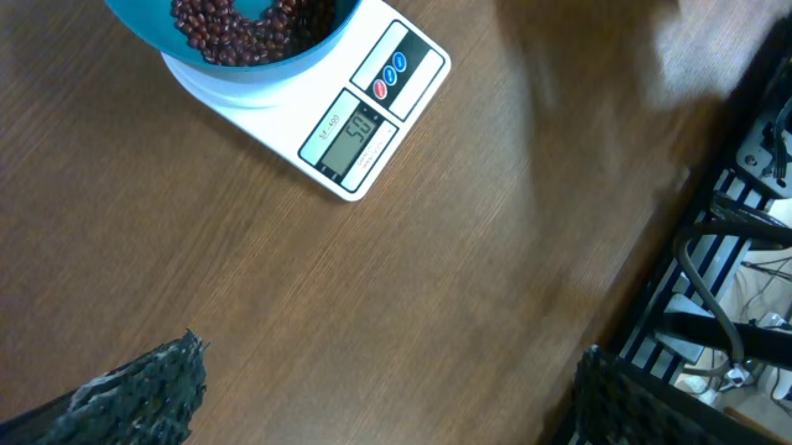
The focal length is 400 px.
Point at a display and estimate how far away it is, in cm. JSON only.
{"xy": [353, 137], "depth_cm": 32.4}
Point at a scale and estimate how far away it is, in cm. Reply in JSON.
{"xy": [334, 113], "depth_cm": 32.0}
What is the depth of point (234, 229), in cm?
32.7
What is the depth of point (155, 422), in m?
0.079
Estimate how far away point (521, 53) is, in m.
0.368
